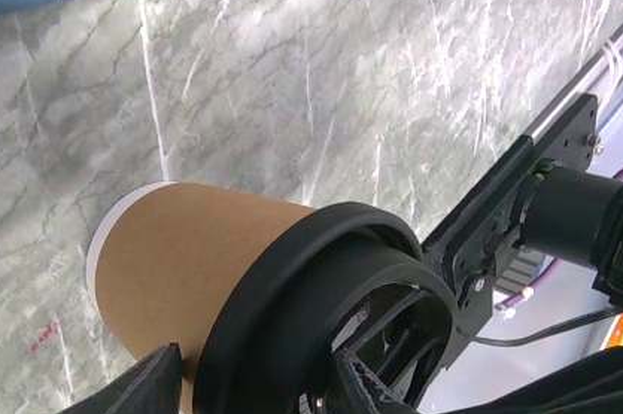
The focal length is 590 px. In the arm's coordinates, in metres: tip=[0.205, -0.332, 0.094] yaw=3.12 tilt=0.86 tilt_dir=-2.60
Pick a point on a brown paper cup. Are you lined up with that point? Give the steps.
Brown paper cup: at (176, 244)
Where the gripper would land if lowered vertically: (252, 361)
Error right in the image ≈ 0.003 m
Error up in the image ≈ 0.022 m
Image right, in the arm's axes = (cos(yaw), sin(yaw)) = (cos(3.12), sin(3.12)) = (-1.000, 0.022)
Image up, in the arm's axes = (-sin(yaw), cos(yaw)) = (-0.022, -1.000)
Move = error right · image right + error up · image up = 0.003 · (-1.000, 0.022) + 0.022 · (-0.022, -1.000) = (-0.003, -0.022) m
New position = tip + move = (0.205, -0.332) + (-0.003, -0.022) = (0.202, -0.354) m
Length of the move = √((-0.003)² + (-0.022)²) = 0.022 m
Lined up (within 0.02 m)? 0.022 ≥ 0.02, so no
